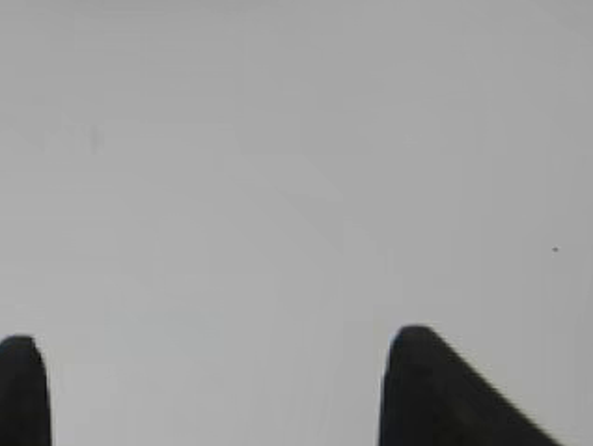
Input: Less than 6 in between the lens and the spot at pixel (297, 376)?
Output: Nope.
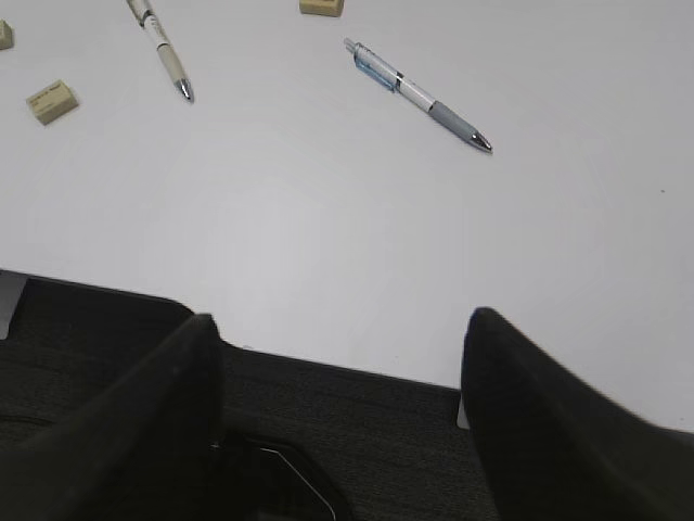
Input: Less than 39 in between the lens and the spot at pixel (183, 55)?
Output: Yep.
